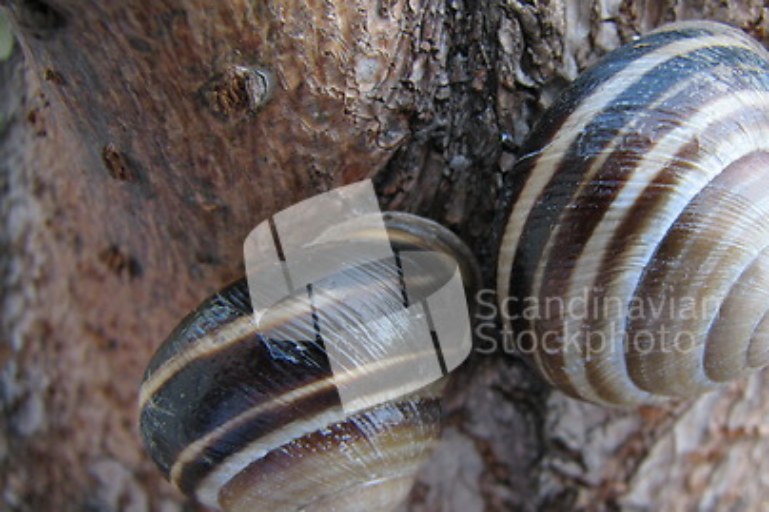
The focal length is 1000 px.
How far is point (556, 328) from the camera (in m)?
0.063
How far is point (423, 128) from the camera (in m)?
0.066
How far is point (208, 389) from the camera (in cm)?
6.0
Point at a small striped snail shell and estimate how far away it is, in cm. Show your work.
Position in the image: (657, 223)
Edges: (604, 402), (718, 25)
Size in pixels = √((718 - 604)² + (402 - 25)²) = 394 px
Physical size ≈ 2.4 cm
Distance from the camera = focal length × physical size / size in pixels = 1000 × 2.4 / 394 = 6.1 cm
